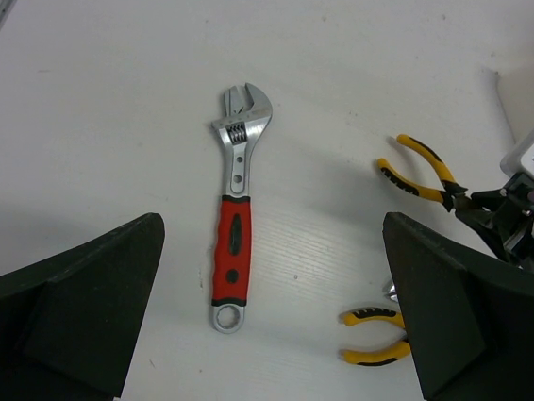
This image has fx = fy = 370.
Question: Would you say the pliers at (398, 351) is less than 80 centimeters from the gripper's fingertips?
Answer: Yes

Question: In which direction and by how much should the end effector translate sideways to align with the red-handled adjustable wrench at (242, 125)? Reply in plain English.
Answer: Taken left-right from the claw, the red-handled adjustable wrench at (242, 125) is located 4 centimeters to the left.

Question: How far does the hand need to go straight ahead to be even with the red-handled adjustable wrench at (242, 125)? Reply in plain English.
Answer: To be level with the red-handled adjustable wrench at (242, 125), the gripper must still advance 21 centimeters.

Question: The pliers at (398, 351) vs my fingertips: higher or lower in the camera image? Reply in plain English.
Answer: In the camera image, the pliers at (398, 351) appears lower than the fingertips.

